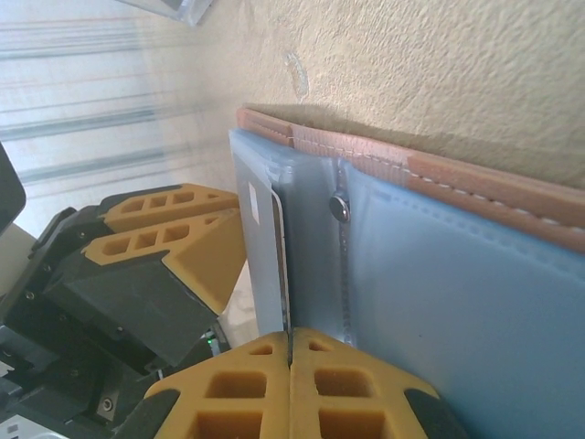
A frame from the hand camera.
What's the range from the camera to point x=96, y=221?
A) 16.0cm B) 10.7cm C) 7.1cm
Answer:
A) 16.0cm
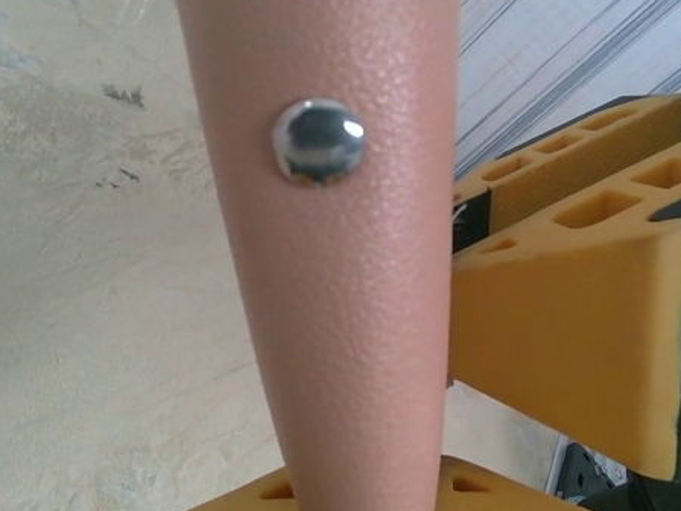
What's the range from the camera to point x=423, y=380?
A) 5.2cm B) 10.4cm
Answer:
A) 5.2cm
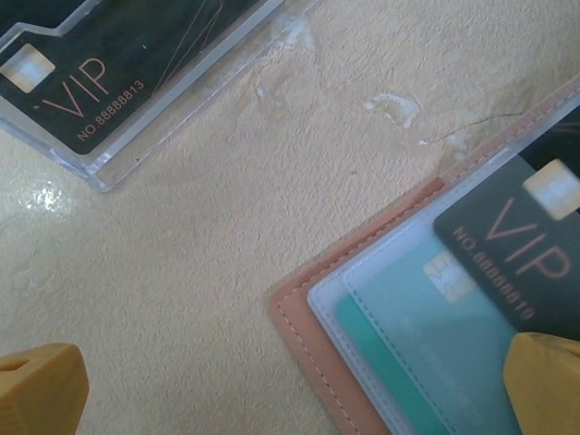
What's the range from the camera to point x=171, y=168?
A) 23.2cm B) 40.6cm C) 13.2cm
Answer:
C) 13.2cm
